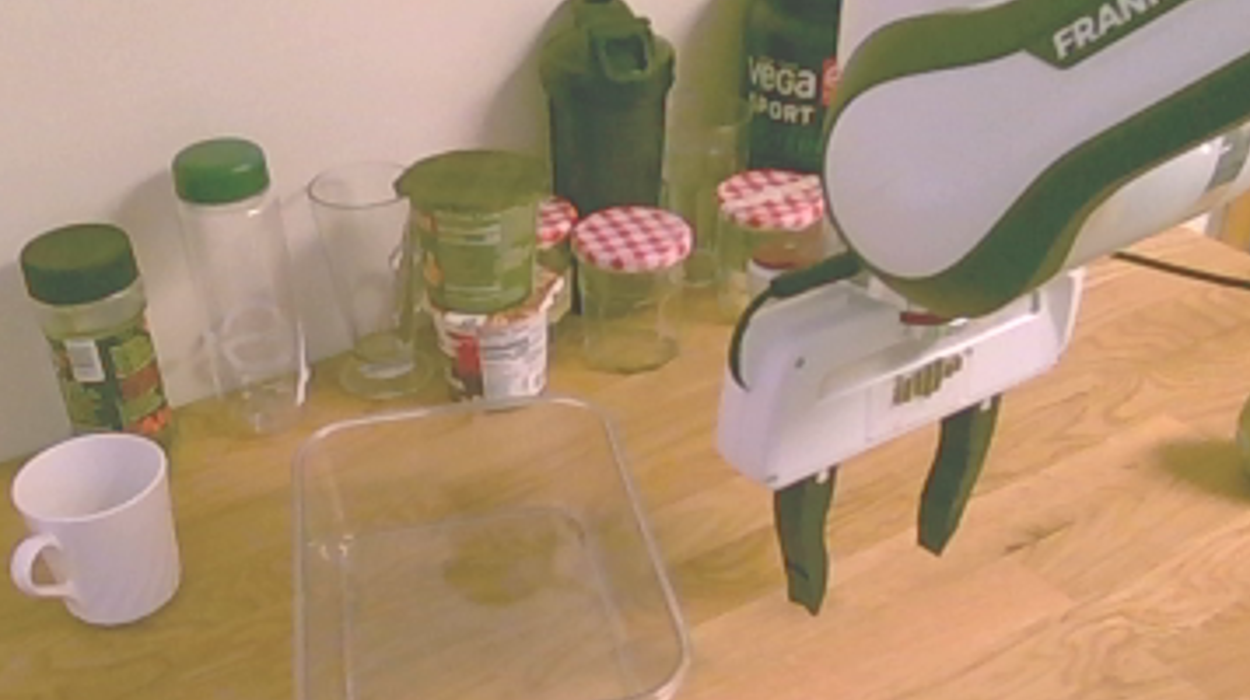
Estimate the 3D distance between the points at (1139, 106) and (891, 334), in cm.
22.3
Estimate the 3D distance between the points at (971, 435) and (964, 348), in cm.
6.5
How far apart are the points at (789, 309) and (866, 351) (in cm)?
4.6
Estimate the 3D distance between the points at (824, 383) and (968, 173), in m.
0.183
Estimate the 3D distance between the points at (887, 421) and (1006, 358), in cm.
7.6
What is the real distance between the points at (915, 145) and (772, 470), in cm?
19.8
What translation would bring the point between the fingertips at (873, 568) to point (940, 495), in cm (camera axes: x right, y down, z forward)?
3.4, -3.8, -0.3
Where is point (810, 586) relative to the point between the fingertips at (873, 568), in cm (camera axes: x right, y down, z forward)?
-3.9, 0.7, -3.5
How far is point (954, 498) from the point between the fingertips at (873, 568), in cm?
5.4
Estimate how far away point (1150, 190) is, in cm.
44.2
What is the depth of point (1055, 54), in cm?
39.2
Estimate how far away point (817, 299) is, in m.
0.585
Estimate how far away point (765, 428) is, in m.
0.586
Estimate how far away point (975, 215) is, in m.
0.423
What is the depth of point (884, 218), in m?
0.445
